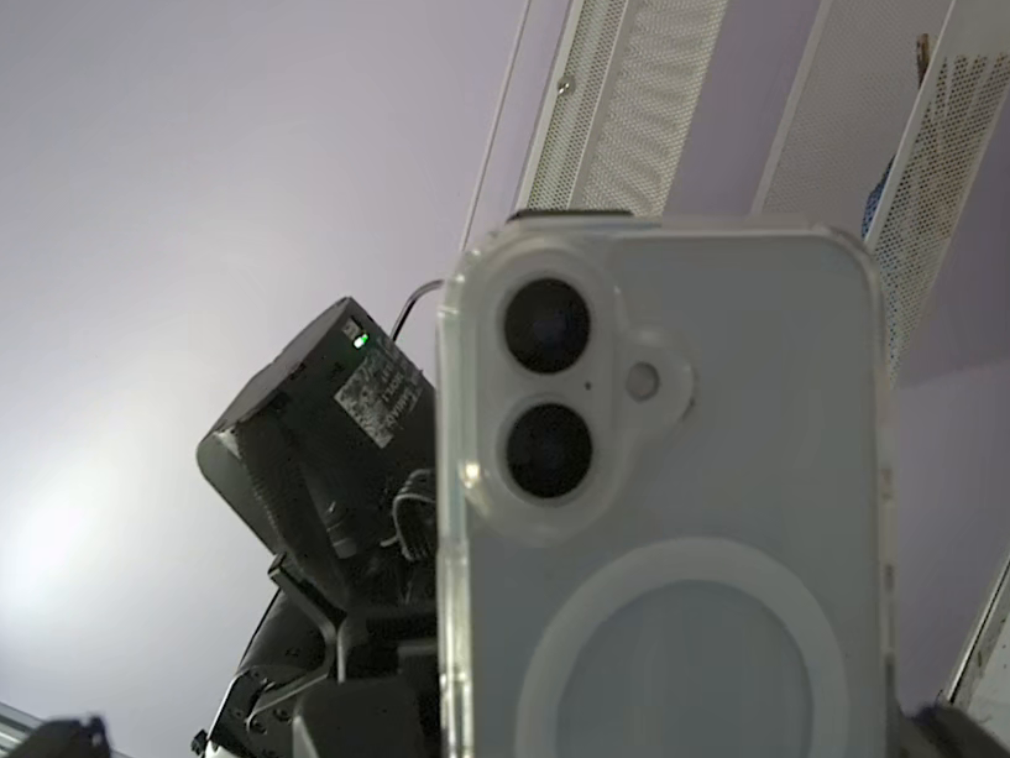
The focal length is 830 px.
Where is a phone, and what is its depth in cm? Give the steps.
Pixel: (665, 482)
Endpoints: (441, 632), (888, 626)
Size in the image = sqrt((888 - 441)^2 + (632 - 626)^2) = 447 px
Physical size: about 5.0 cm
Depth = focal length * physical size / size in the image = 830 * 5.0 / 447 = 9.3 cm
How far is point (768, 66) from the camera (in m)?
0.623
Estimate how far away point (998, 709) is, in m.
0.543
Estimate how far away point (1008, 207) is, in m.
0.619
